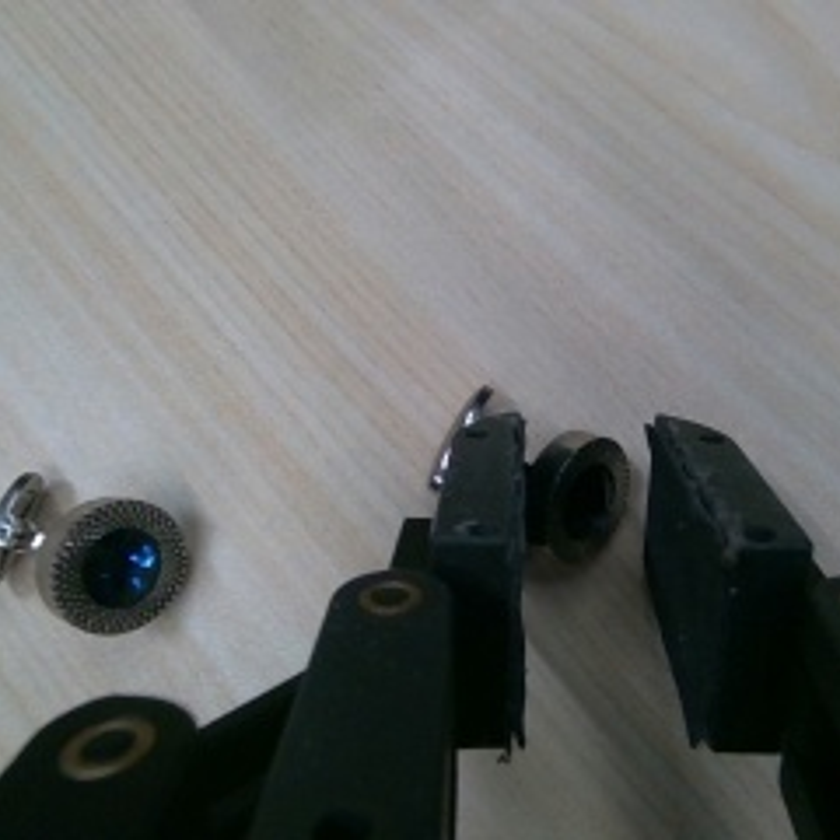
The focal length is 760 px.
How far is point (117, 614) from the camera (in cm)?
10.4
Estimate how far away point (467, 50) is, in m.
0.134
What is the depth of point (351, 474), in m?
0.116
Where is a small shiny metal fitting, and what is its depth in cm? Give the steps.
Position in the image: (110, 554)
Edges: (63, 619), (101, 503)
Size in pixels = √((101 - 63)² + (619 - 503)²) = 122 px
Actual size ≈ 1.6 cm
Depth = focal length · actual size / size in pixels = 760 · 1.6 / 122 = 10.0 cm
